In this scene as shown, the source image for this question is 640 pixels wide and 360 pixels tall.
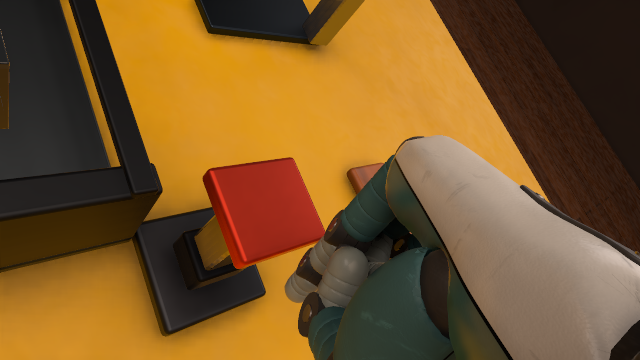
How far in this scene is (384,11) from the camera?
2.241 feet

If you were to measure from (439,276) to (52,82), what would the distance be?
0.311 meters

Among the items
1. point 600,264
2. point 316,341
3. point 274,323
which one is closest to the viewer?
point 600,264

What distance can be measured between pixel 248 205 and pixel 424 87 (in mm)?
508

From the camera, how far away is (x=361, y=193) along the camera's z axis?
0.509ft

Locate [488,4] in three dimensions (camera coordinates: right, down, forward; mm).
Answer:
(1662, -1731, 3904)

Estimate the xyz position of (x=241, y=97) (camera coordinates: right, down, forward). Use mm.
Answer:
(-80, -84, 403)

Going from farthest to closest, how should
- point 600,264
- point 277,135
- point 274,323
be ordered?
point 277,135 > point 274,323 > point 600,264

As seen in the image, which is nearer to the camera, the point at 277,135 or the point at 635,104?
the point at 277,135

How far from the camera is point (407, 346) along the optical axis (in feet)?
0.312

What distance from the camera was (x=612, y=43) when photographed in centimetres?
400.9

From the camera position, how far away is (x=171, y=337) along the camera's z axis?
0.268 metres

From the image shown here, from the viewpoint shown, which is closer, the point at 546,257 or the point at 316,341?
the point at 546,257

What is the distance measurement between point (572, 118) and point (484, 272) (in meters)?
4.461

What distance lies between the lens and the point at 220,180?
20.4 centimetres

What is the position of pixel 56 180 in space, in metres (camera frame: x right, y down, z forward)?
(-0.127, 0.000, 0.191)

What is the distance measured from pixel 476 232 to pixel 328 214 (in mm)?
312

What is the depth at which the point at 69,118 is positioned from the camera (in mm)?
284

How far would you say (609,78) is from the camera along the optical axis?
4.069 metres

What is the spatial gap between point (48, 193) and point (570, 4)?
17.246 feet

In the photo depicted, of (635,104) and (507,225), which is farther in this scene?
(635,104)

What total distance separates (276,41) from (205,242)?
307 mm

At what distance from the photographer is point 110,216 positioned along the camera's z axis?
8.64 inches
